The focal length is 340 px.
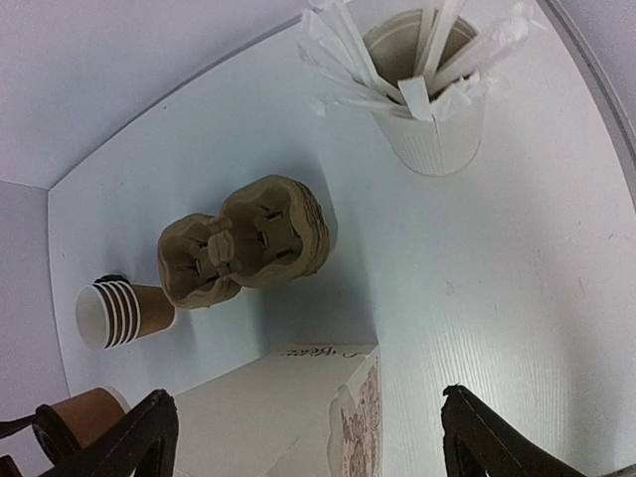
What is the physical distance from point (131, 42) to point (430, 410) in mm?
648

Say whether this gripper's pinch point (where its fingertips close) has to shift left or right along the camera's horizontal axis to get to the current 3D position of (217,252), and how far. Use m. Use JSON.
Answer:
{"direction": "left", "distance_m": 0.100}

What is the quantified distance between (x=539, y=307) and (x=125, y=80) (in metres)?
0.689

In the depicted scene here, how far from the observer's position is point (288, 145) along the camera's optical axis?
0.433 m

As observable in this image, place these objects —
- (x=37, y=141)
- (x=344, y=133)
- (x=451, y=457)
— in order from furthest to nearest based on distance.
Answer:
(x=37, y=141)
(x=344, y=133)
(x=451, y=457)

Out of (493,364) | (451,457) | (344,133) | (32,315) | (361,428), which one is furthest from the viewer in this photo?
(32,315)

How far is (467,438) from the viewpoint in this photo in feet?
0.248

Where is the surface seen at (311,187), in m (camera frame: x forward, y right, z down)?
(0.416, 0.001, -0.064)

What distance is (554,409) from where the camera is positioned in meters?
0.279

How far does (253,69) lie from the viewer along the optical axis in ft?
1.537

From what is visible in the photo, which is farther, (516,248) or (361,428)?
(516,248)

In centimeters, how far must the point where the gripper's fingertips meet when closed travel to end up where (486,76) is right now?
17.9

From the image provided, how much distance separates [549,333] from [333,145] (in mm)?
332

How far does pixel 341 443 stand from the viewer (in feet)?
0.670

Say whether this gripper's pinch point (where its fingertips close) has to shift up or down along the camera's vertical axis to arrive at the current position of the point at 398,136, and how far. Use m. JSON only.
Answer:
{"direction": "up", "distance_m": 0.137}

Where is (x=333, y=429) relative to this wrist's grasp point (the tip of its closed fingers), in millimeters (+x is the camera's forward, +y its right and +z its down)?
(107, 15, 73)

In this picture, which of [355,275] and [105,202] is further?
[105,202]

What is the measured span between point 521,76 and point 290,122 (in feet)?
0.987

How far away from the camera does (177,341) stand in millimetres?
489

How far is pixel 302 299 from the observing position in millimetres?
410

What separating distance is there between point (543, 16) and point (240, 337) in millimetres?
592

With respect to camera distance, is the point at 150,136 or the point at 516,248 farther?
the point at 150,136

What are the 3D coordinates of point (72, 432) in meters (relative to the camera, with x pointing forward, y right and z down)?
(0.232, -0.226, 0.183)

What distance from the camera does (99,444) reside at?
0.198 ft

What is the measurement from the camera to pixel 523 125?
0.318 metres

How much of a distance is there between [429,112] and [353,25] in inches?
2.83

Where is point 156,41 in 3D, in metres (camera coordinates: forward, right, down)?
(0.433, -0.240, -0.308)
